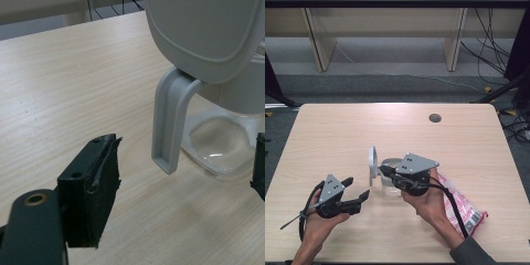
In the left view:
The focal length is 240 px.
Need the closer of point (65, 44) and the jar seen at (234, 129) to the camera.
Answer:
the jar seen at (234, 129)
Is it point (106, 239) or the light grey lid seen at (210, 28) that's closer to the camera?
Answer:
the light grey lid seen at (210, 28)
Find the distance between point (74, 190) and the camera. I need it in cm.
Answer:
~7.1 cm
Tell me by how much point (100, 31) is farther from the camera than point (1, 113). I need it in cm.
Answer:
~16.8 cm
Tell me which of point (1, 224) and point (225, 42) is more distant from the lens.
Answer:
point (1, 224)
